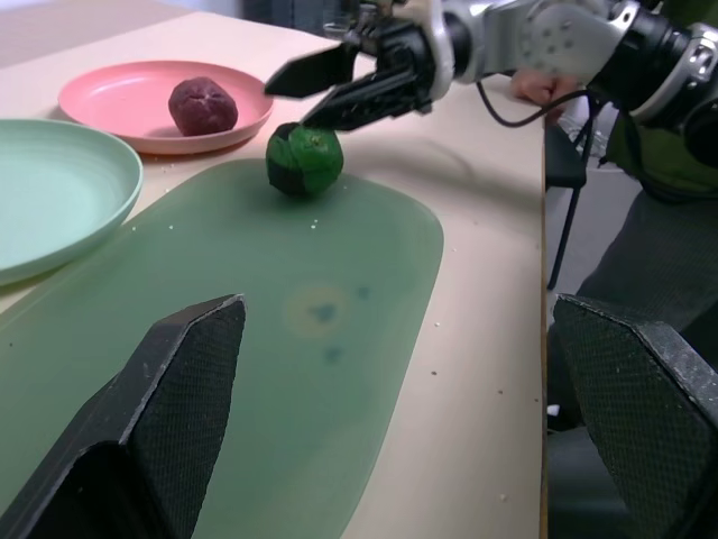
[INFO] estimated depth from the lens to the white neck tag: Not in this picture
